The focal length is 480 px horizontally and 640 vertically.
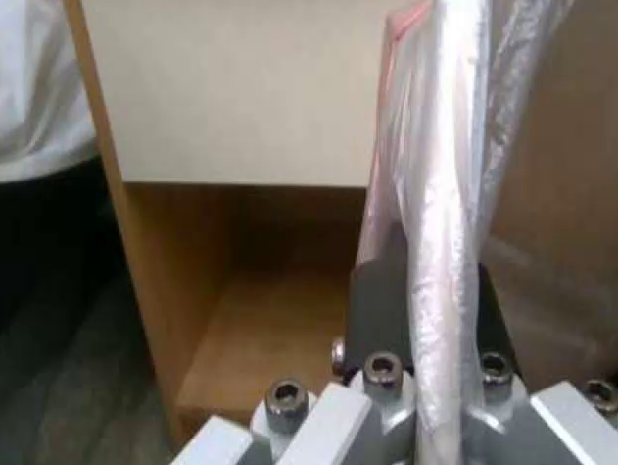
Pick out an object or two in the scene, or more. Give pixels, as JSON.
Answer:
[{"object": "garbage bag", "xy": [522, 33]}, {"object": "trash can", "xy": [443, 132]}]

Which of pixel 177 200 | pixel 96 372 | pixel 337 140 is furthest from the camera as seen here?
pixel 96 372

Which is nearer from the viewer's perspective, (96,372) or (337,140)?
(337,140)

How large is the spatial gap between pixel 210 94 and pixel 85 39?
0.093 metres

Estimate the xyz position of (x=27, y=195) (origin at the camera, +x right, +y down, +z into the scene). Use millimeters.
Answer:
(-258, -25, 473)

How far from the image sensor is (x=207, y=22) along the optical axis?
1.106 ft

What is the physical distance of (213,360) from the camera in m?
0.597

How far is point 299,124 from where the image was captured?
358 millimetres

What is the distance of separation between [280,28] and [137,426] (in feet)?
1.510

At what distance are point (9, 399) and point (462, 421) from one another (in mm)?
646

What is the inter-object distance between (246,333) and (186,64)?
32.7cm

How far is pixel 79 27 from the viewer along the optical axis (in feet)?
1.188

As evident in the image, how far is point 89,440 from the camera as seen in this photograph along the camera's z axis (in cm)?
62.3

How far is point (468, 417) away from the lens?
93 millimetres

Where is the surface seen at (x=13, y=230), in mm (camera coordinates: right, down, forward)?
(-263, -1, 459)

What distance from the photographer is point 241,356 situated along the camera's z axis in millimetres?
596

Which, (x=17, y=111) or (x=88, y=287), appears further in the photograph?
(x=88, y=287)

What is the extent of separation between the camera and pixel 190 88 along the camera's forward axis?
363mm
